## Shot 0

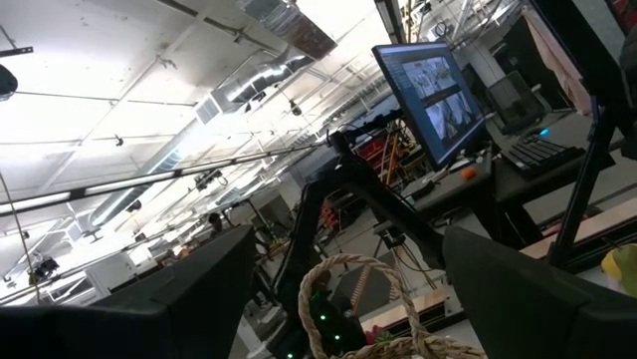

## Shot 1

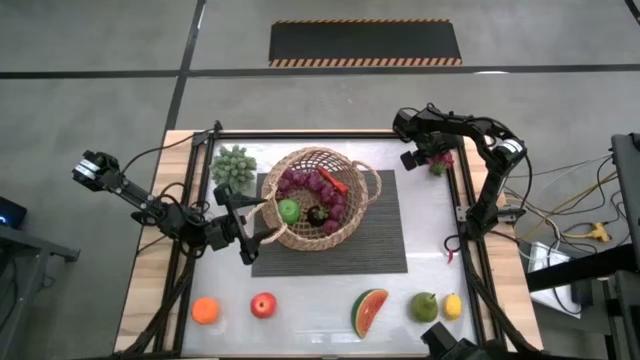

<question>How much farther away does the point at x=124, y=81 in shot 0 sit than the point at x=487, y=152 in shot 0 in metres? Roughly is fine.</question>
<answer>approximately 1.6 m</answer>
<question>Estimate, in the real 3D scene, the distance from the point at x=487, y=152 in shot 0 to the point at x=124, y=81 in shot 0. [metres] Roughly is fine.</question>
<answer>approximately 3.0 m</answer>
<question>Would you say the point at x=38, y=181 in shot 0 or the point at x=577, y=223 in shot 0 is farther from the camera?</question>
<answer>the point at x=38, y=181 in shot 0</answer>
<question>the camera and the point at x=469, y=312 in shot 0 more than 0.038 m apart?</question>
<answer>yes</answer>
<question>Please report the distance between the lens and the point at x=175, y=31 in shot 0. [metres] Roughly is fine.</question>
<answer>approximately 2.6 m</answer>
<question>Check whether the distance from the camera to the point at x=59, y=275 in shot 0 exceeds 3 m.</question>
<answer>yes</answer>
